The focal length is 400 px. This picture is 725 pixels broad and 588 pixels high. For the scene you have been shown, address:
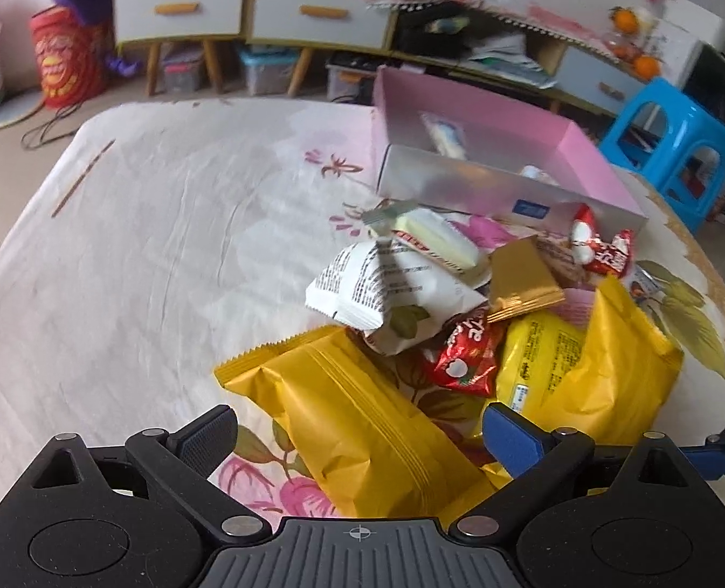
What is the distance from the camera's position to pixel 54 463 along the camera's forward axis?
0.07 m

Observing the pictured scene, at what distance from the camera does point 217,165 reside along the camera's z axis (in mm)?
301

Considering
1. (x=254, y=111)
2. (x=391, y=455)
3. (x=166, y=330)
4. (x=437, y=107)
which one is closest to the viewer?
(x=391, y=455)

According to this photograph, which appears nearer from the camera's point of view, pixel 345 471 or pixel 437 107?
pixel 345 471

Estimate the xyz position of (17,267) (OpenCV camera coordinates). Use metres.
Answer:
(-0.241, -0.022, 0.204)

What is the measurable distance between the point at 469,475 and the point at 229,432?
0.10 metres

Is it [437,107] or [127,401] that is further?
[437,107]

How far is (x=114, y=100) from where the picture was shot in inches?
38.11

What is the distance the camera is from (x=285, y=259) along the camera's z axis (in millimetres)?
249

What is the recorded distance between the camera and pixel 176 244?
0.792 ft

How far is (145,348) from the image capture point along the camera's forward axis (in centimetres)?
19.2

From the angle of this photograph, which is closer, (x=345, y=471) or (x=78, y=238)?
(x=345, y=471)

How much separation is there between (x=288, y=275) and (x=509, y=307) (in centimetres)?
12.9

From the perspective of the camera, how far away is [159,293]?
0.708ft

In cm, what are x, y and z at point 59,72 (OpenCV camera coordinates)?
(-94.2, -70.9, 84.5)

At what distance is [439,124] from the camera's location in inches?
14.03

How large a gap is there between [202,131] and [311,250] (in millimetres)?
185

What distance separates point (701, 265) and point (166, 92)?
1346 millimetres

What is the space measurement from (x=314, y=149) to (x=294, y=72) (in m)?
0.91

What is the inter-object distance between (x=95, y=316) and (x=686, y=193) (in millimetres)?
1585

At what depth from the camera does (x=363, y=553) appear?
2.01 inches

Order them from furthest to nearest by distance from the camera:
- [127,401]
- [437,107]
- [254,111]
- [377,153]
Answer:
[437,107] → [254,111] → [377,153] → [127,401]

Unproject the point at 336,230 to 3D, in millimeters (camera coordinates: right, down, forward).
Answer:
(-18, -43, 274)
